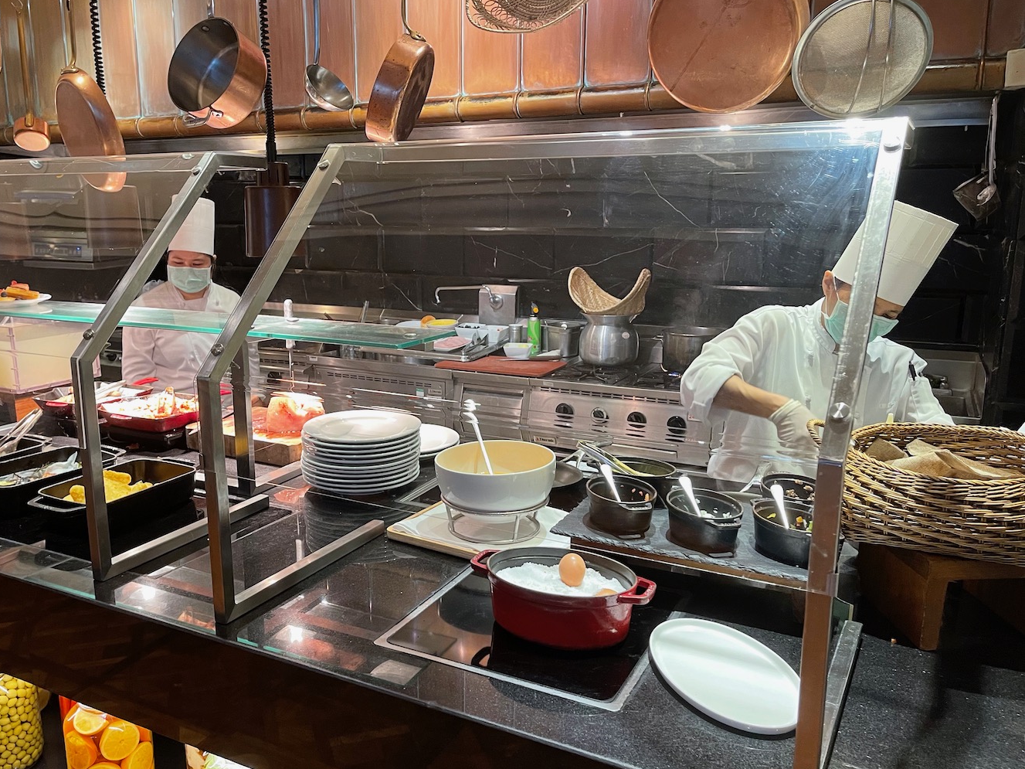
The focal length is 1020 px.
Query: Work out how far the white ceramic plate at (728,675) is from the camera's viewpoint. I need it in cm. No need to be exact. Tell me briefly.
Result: 164 cm, roughly.
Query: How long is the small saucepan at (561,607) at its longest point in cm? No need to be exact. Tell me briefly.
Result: Around 30 cm, longest side.
